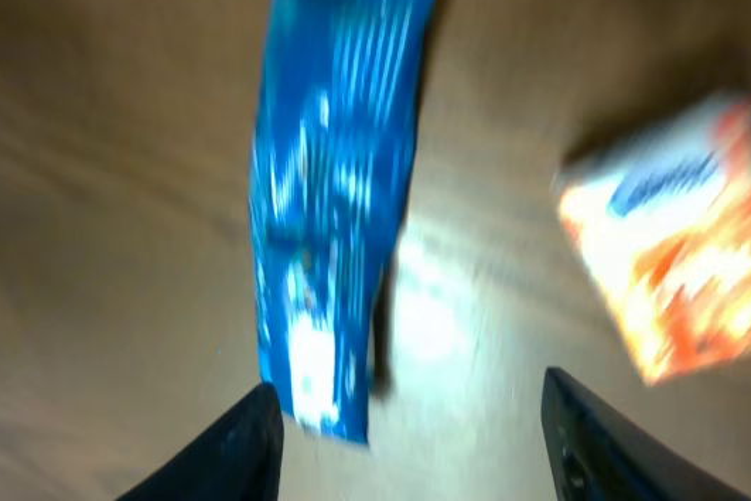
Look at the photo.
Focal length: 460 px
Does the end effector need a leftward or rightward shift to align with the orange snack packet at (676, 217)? right
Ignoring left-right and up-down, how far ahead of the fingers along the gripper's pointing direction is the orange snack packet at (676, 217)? 5.0 cm
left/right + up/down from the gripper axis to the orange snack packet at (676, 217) 7.9 cm to the right and 2.4 cm up
